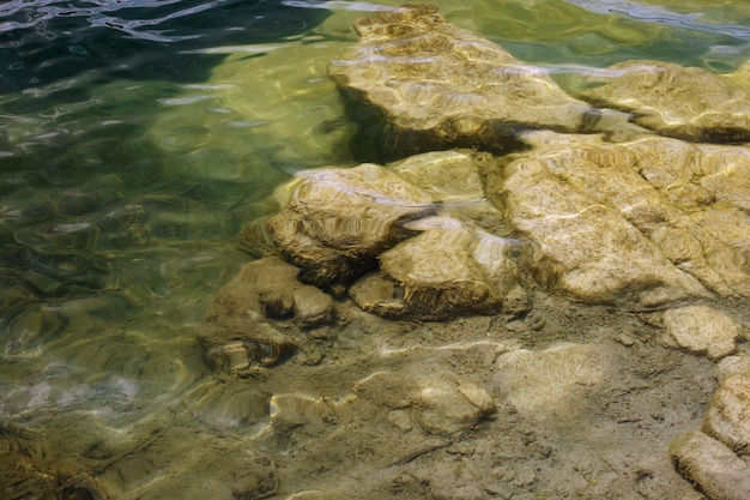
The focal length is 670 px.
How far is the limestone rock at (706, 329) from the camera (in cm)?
281.6
